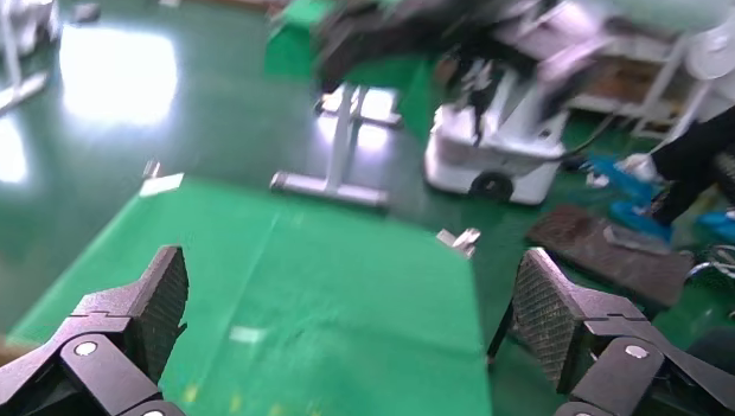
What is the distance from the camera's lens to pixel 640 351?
0.108 metres

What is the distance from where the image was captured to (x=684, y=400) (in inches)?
4.09

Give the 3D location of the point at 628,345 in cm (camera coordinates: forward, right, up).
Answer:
(10.9, 5.3, -2.8)

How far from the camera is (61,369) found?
98 millimetres

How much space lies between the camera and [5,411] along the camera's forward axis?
0.083m

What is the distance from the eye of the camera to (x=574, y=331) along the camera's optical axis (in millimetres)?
125

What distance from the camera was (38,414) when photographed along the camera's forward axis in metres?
0.087

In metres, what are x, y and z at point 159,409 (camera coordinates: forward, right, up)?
(0.082, -0.035, -0.034)

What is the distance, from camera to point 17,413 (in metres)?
0.086

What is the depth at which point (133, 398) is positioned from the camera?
0.085 meters

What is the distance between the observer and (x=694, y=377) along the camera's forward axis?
0.104 meters
